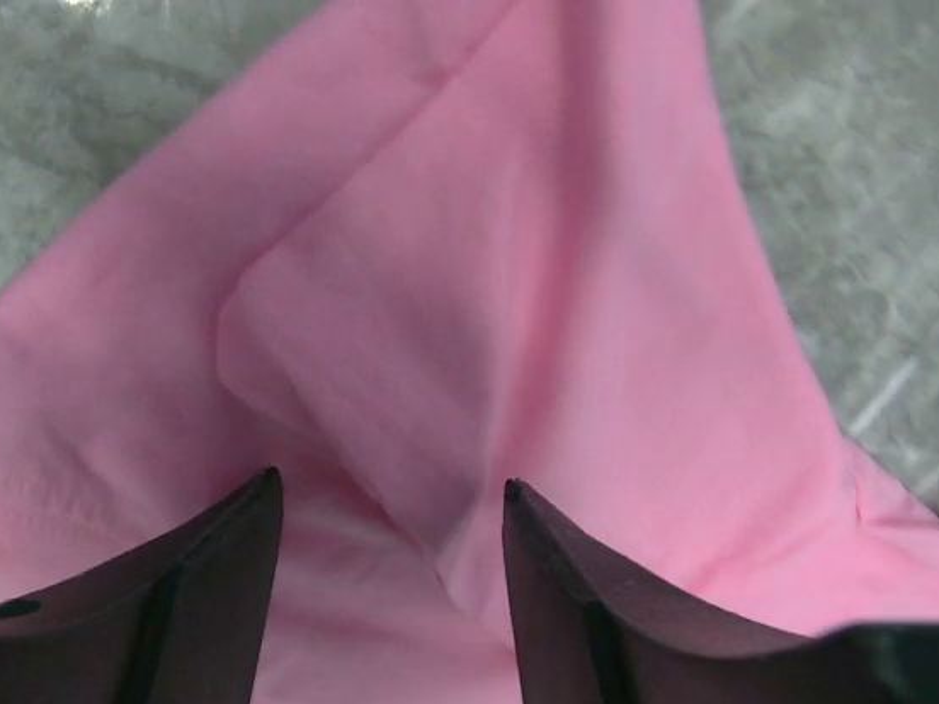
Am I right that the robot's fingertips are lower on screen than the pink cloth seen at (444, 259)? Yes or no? yes
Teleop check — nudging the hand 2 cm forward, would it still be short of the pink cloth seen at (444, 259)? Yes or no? yes
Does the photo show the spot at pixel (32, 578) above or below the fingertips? below
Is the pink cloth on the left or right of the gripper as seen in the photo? right
